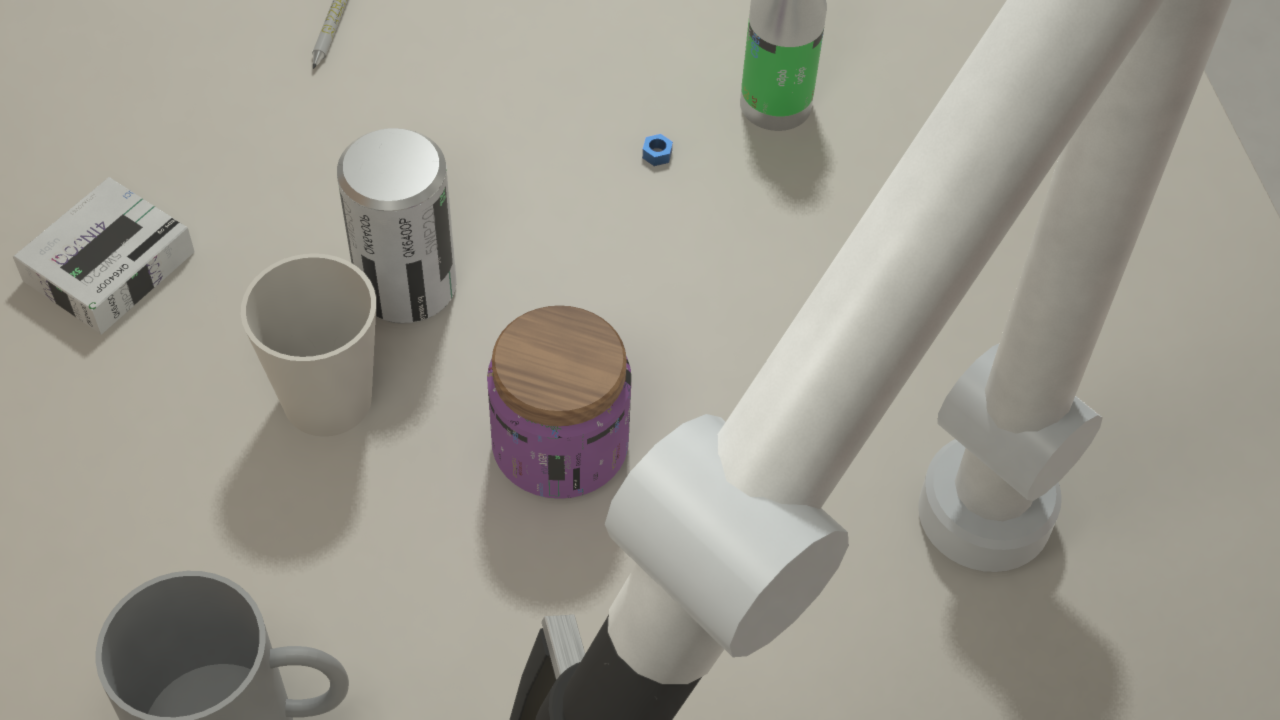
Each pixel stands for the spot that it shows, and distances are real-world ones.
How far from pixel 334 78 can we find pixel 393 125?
64 millimetres

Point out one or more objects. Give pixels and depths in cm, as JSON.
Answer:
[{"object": "can", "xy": [399, 221], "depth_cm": 107.7}, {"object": "jar", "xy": [559, 401], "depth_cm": 102.2}]

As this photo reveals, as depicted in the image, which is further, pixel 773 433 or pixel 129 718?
pixel 129 718

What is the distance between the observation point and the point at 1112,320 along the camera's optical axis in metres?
1.19

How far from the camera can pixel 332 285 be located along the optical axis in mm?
1087

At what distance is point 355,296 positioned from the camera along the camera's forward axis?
108.3cm

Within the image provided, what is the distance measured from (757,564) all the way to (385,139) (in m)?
0.55

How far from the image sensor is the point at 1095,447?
3.697 feet

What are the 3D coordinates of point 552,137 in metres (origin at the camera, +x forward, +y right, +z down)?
(1.263, -0.062, -0.157)

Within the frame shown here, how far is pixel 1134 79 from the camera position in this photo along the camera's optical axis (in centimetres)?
75.1

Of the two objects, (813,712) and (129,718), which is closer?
(129,718)

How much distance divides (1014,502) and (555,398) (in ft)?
0.89

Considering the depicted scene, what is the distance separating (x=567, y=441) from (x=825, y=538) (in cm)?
41.0

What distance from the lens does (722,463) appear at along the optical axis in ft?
2.13

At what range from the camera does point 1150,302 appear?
119.4cm

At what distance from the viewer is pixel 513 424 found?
40.78 inches

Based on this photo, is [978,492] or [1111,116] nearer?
[1111,116]

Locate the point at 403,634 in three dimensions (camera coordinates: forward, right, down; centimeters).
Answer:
(103.9, -13.7, 15.9)
